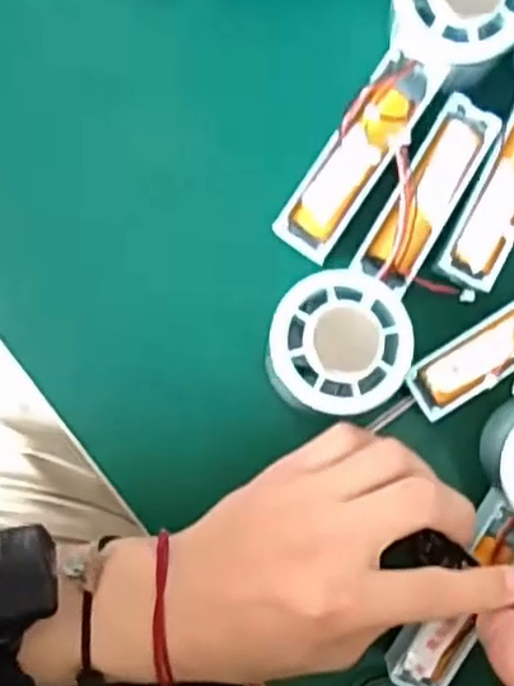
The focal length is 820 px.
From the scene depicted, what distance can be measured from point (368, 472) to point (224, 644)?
0.09 m

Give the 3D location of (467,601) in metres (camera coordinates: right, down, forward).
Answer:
(0.083, 0.102, 0.312)

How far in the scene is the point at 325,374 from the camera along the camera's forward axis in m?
0.33

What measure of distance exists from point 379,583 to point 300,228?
0.523 feet

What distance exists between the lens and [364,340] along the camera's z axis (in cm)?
33.4

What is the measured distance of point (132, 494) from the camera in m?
0.39

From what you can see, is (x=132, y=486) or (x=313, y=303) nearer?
(x=313, y=303)

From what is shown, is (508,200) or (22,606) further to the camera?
(508,200)

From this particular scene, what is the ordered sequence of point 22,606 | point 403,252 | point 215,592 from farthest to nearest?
point 403,252, point 215,592, point 22,606

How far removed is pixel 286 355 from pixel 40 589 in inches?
5.06

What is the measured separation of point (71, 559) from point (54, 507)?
0.21 metres

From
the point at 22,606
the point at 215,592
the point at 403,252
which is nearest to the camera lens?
the point at 22,606

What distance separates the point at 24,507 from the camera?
548mm

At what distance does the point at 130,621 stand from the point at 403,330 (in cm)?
16.5

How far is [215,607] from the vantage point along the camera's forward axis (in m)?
0.33

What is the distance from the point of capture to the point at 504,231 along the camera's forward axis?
36.3cm

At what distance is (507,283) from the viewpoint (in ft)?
1.20

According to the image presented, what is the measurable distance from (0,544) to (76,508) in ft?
0.89

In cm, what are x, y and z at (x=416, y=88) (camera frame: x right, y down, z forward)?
(7.1, -11.0, 37.0)

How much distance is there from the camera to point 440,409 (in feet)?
1.19

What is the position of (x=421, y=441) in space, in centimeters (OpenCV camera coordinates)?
(7.9, 4.7, 38.6)

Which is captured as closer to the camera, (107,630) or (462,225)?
(107,630)

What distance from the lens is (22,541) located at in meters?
0.30
